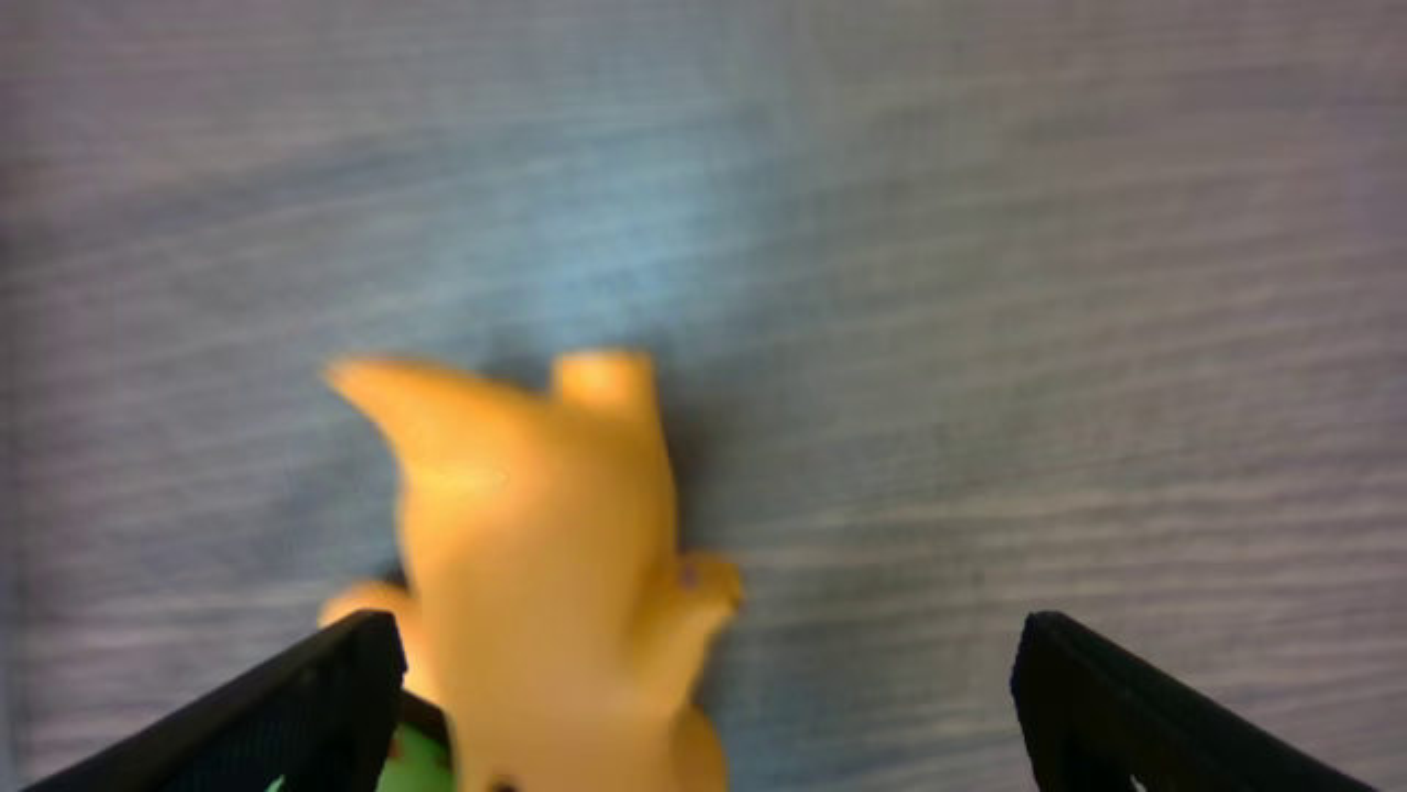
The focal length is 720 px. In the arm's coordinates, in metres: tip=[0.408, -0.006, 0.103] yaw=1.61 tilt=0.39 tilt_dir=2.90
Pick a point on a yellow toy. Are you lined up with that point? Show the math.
Yellow toy: pixel (559, 617)
Spot straight below the gripper: (667, 543)
Gap right in the image ≈ -0.021 m
Gap up in the image ≈ -0.011 m
Image right, in the arm's axes = (cos(yaw), sin(yaw)) = (cos(1.61), sin(1.61)) = (-0.039, 0.999)
Image up, in the arm's axes = (-sin(yaw), cos(yaw)) = (-0.999, -0.039)
Move = gap right · image right + gap up · image up = -0.021 · (-0.039, 0.999) + (-0.011) · (-0.999, -0.039) = (0.012, -0.021) m
Target = tip + move = (0.408, -0.006) + (0.012, -0.021) = (0.420, -0.027) m
Length of the move = √(0.012² + (-0.021)²) = 0.024 m
Lined up (within 0.02 m)? 0.024 ≥ 0.02, so no
